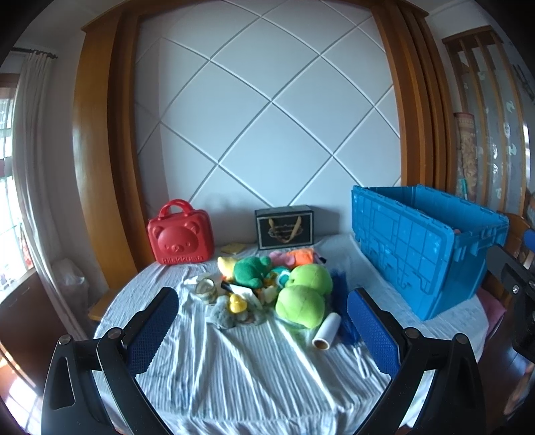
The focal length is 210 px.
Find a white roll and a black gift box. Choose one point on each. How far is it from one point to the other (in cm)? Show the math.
White roll: pixel (327, 331), depth ~ 45.1 cm
Black gift box: pixel (284, 227), depth ~ 98.5 cm
Difference in the image plane ~ 27.0 cm
Depth difference = 98.5 - 45.1 = 53.4 cm
Distance = sqrt(difference in the image plane**2 + depth difference**2) = sqrt(27.0**2 + 53.4**2) = 59.8 cm
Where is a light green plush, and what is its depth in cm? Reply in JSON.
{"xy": [303, 298], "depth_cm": 50.7}
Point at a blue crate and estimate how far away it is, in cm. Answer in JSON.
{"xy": [421, 241], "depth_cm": 39.9}
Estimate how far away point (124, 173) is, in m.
0.869
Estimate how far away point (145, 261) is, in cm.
104.4
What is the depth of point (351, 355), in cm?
40.1
